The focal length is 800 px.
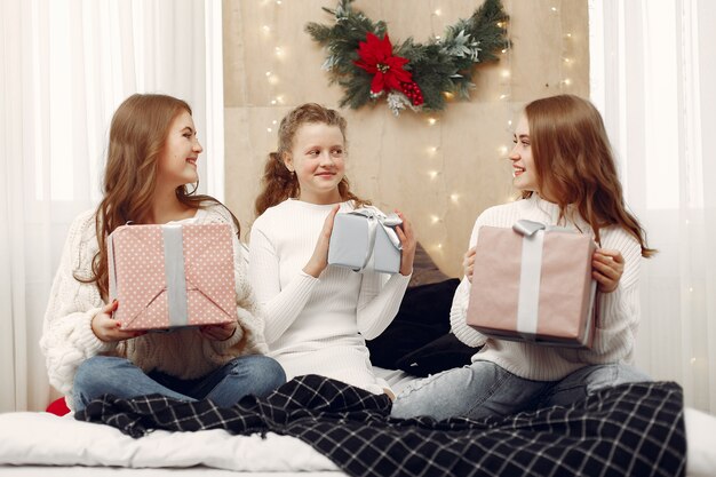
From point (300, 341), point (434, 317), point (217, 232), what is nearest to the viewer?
point (217, 232)

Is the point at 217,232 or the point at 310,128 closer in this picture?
the point at 217,232

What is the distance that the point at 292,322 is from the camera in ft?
7.25

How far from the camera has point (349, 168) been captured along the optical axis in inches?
130

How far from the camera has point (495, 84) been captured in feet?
10.8

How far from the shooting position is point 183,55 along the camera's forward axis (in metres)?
3.26

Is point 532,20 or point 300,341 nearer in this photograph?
point 300,341

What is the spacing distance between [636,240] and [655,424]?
732mm

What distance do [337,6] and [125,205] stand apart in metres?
1.54

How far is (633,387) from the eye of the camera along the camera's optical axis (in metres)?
1.45

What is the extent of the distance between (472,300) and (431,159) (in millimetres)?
1639

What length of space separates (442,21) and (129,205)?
171cm

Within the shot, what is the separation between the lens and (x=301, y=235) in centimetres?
234

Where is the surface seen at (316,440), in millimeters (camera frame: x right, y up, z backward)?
(-74, -361, -1420)

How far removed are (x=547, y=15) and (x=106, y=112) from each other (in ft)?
6.01

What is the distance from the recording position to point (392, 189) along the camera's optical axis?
3.33 meters

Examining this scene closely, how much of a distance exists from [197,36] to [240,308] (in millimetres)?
1686

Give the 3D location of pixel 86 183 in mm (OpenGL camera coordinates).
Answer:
(-1063, 215, -3117)

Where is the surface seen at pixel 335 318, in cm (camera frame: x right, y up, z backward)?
(-6, -23, -228)

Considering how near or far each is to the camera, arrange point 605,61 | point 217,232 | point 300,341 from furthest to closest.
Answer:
point 605,61 → point 300,341 → point 217,232

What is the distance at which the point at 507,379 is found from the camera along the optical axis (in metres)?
1.93

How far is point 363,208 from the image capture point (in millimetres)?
2191

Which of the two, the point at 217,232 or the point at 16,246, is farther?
the point at 16,246
